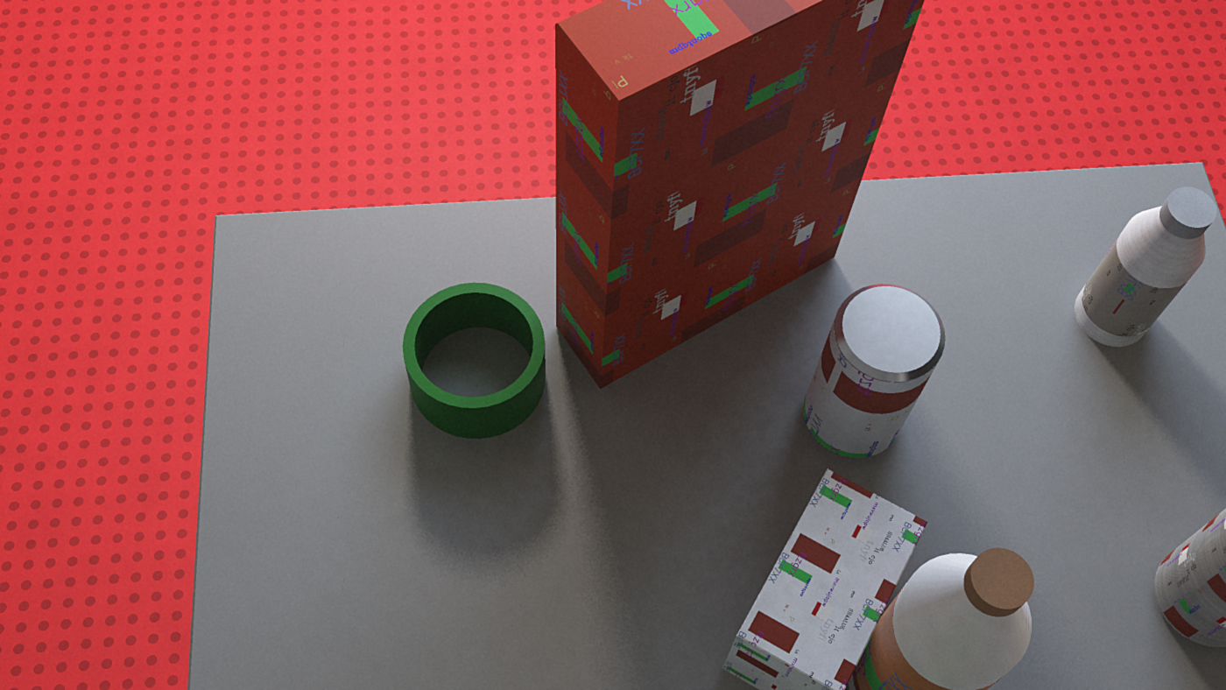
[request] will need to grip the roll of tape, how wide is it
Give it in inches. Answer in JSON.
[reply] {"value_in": 3.5}
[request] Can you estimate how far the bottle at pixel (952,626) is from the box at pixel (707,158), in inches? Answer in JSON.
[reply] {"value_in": 10.8}
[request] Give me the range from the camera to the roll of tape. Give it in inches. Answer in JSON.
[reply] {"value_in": 35.4}
